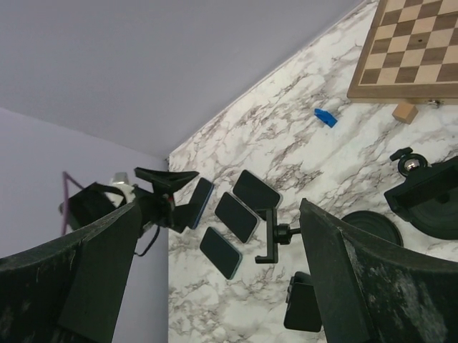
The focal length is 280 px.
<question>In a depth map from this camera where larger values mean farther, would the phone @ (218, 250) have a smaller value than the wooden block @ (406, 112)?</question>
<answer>No.</answer>
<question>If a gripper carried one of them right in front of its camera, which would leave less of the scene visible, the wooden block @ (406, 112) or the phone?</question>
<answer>The phone.</answer>
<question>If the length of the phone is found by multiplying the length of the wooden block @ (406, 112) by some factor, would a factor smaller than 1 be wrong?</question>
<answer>Yes.</answer>
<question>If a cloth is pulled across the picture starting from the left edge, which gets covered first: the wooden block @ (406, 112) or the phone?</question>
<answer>The phone.</answer>
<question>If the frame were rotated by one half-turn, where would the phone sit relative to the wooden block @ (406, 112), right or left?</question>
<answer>Right.</answer>
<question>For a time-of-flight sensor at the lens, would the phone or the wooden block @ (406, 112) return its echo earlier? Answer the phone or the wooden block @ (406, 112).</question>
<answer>The wooden block.</answer>
